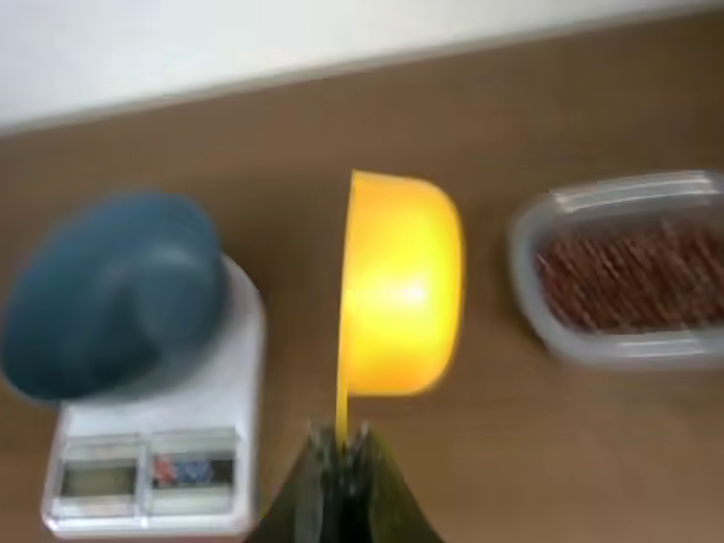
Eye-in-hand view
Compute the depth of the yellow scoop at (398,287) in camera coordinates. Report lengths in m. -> about 0.10 metres
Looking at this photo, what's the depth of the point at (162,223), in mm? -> about 388 millimetres
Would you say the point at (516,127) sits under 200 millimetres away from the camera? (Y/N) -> N
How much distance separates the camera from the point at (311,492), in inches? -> about 3 inches
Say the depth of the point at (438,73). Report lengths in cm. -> about 54 centimetres
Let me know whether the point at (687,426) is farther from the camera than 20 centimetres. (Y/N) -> Y
